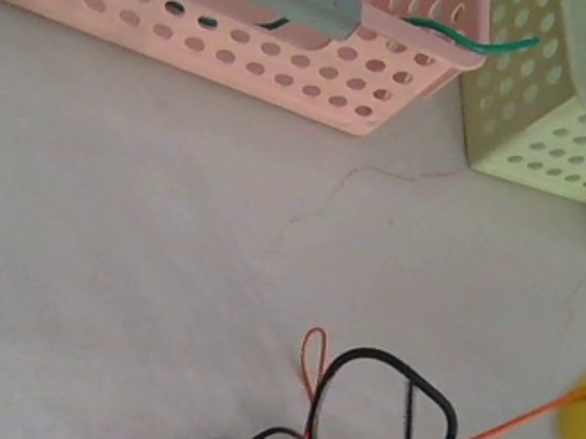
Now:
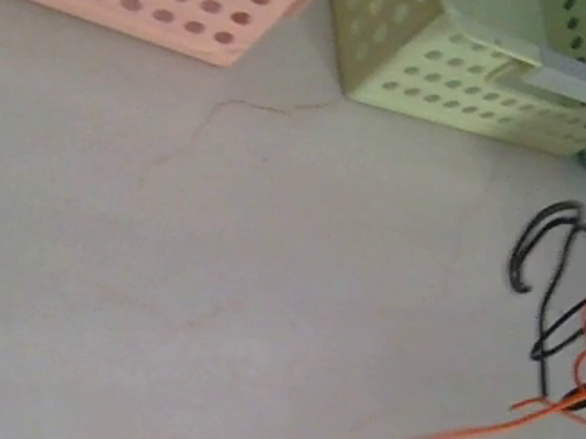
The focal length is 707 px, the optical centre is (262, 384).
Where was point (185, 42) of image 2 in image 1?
[328, 113]
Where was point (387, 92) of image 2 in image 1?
[511, 164]
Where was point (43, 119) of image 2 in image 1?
[199, 177]
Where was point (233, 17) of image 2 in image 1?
[375, 93]
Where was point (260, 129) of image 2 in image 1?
[389, 195]
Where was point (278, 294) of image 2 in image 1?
[397, 349]
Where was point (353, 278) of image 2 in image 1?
[468, 338]
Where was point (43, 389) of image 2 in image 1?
[182, 420]
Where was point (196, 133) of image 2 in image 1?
[330, 196]
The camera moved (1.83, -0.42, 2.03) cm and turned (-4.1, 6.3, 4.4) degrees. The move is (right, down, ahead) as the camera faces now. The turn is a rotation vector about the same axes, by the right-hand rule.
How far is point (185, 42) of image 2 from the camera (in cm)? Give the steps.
Match in image 1: (328, 113)
Lens distortion: small
Without the rotation = (328, 113) rotated by (4.1, -6.3, -4.4) degrees = (227, 53)
Parallax in x = 227 − 185 = 42 px
Pixels from centre = 227 − 262 = -35 px
Depth = (focal length × move right − pixels from centre × move ahead) / parallax = (707 × 1.83 − (-35) × 2.03) / 42 = (1293.81 − (-71.05)) / 42 = 1364.86 / 42 = 32.5 cm
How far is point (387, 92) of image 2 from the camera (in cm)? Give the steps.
Match in image 1: (511, 164)
Lens distortion: small
Without the rotation = (511, 164) rotated by (4.1, -6.3, -4.4) degrees = (413, 99)
Parallax in x = 413 − 387 = 26 px
Pixels from centre = 413 − 262 = 151 px
Depth = (focal length × move right − pixels from centre × move ahead) / parallax = (707 × 1.83 − 151 × 2.03) / 26 = (1293.81 − 306.53) / 26 = 987.28 / 26 = 38.0 cm
